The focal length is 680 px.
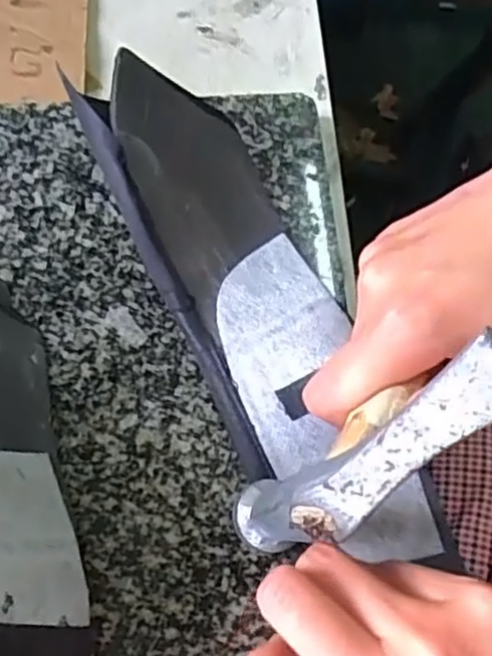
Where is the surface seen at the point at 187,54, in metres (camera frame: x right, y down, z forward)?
(-0.033, -0.148, 0.400)

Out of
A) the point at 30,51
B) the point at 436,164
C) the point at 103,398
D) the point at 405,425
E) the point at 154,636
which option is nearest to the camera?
the point at 405,425

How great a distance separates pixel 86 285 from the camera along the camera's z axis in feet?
1.051

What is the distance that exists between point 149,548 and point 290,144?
209mm

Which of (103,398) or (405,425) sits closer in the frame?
(405,425)

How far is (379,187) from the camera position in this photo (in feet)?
4.310

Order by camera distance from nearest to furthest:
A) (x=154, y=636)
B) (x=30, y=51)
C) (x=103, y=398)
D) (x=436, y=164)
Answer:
(x=154, y=636) → (x=103, y=398) → (x=30, y=51) → (x=436, y=164)

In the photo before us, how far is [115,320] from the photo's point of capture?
314 mm

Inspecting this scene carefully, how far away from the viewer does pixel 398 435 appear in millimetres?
193

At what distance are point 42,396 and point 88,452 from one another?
1.28 inches

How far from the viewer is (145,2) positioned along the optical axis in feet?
1.327

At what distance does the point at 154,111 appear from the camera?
0.315 meters

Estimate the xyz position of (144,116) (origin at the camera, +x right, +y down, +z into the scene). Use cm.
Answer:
(-4.4, -9.0, 31.0)

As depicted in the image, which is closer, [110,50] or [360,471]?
[360,471]

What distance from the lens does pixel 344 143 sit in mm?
1327

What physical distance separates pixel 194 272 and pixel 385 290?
102 mm

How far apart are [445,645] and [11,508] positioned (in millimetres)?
155

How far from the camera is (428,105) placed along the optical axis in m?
1.177

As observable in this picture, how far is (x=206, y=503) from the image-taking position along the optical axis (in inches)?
11.27

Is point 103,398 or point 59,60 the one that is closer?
point 103,398

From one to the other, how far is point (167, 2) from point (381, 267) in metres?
0.242

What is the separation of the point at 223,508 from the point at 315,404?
7.0 centimetres

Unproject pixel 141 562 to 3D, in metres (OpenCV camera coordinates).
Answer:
(-0.044, 0.098, 0.274)
